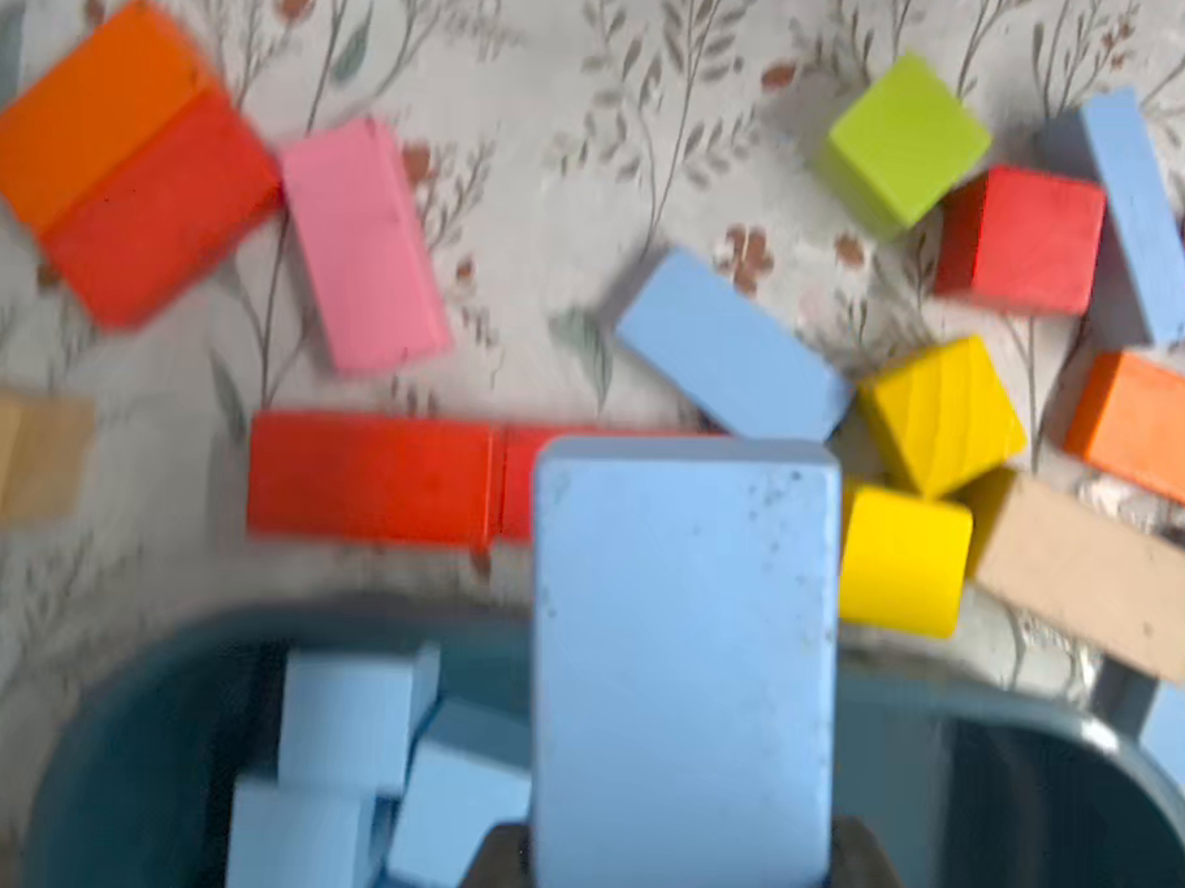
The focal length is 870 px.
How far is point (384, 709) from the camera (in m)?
0.204
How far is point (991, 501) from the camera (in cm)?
21.7
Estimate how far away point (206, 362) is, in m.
0.231
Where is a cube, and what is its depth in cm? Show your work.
Position in the image: (903, 147)
Opposite edges: (855, 103), (944, 195)
Apparent size = √((944 - 855)² + (195 - 103)²) = 128 px
Real size ≈ 3.0 cm
Distance from the camera = focal length · real size / apparent size = 870 · 3.0 / 128 = 20.4 cm
